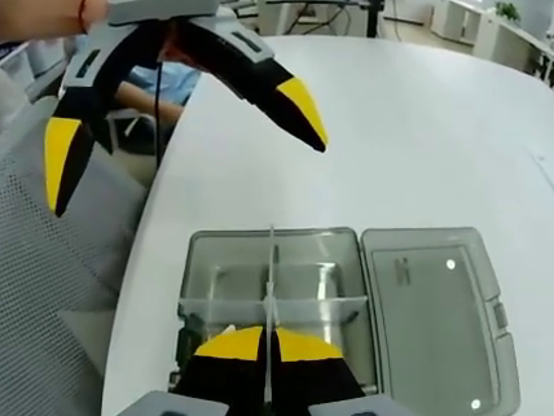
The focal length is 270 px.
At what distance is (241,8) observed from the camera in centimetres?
306.0

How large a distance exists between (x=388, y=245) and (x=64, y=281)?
27.2cm

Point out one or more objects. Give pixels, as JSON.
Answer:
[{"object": "thin clear divider", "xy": [271, 266]}]

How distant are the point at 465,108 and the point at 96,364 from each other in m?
0.622

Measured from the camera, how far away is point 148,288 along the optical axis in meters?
0.209

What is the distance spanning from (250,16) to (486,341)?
443.3 centimetres

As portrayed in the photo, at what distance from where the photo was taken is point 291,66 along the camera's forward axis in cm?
47.2

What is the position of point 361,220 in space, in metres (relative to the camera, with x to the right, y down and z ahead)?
(0.078, 0.012, 0.243)

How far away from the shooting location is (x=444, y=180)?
271 millimetres

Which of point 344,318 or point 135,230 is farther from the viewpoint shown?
point 135,230

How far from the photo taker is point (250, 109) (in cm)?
37.3

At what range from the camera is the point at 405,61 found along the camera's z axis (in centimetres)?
50.1

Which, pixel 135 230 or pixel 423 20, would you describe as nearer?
pixel 135 230

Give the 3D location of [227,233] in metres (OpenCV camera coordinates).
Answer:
(-0.034, 0.018, 0.187)

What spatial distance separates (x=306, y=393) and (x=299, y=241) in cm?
13.0

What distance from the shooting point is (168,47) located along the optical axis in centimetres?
18.3

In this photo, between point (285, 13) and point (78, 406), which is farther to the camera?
point (285, 13)

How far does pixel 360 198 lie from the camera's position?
0.260 meters
